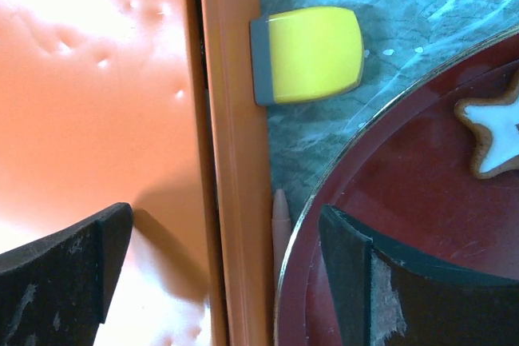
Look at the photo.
(1) In the image, to move the dark red plate seen at [489, 224] to the white star cookie seen at [517, 122], is the direction down or up?
Solution: up
(2) Holding the gripper in place, does the dark red plate seen at [489, 224] have to shift left to align with it horizontally? True or false?
Solution: True
(3) Tell me if the fingertips are on the left or right side of the white star cookie seen at [517, 122] as seen in the image.
Solution: left
